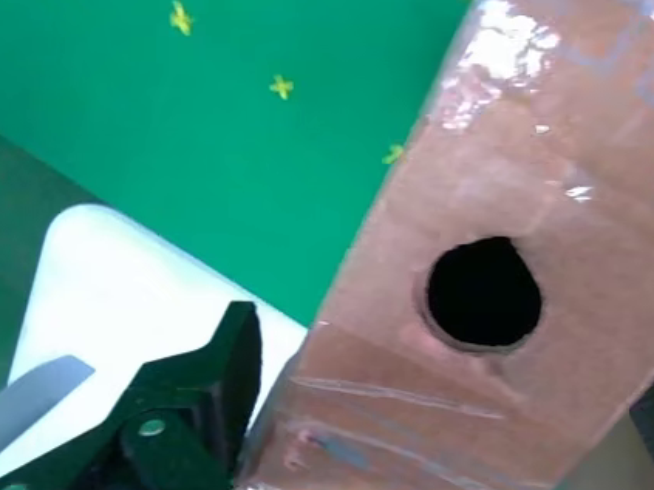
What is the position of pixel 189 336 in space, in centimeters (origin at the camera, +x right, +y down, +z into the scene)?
(-8.6, 5.9, 44.0)

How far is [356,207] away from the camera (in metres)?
0.363

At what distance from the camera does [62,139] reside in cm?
41.7

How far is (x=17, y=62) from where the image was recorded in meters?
0.405

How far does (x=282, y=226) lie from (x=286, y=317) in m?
0.059

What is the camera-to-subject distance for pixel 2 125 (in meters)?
0.430

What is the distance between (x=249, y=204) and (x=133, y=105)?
82 millimetres

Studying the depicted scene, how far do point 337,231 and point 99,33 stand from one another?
0.162 meters

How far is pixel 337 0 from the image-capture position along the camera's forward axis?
321mm

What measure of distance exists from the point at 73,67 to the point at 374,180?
0.179 metres

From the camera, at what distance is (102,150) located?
0.409 meters

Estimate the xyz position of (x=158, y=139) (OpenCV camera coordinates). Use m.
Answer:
(-0.092, -0.057, 0.391)

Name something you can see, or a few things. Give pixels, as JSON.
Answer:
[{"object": "cardboard box", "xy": [603, 195]}]

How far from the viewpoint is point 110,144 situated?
1.329 feet

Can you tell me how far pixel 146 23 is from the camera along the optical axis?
364 millimetres
